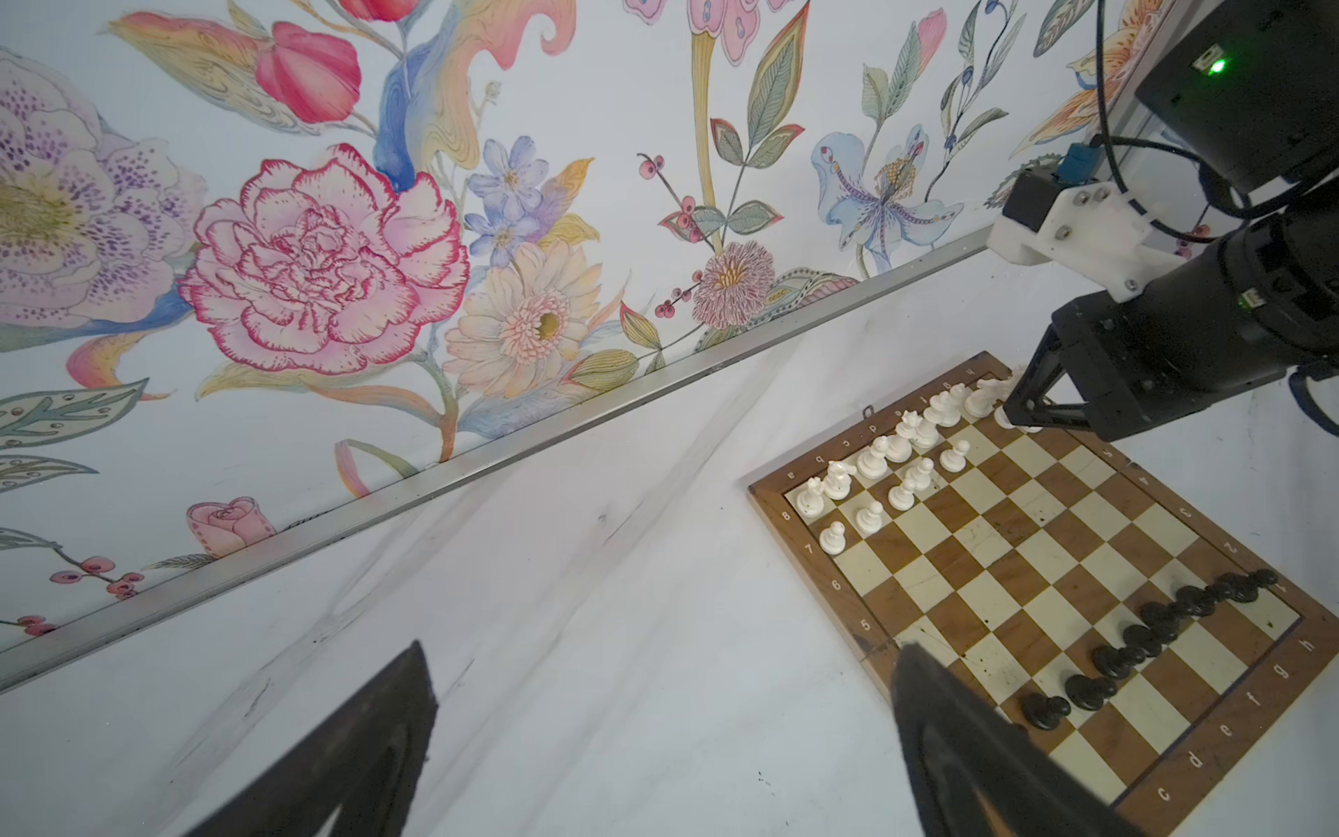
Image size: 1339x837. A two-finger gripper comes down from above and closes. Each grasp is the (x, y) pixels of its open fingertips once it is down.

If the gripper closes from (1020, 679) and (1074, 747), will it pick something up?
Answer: Yes

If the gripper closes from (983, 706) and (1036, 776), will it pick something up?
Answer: No

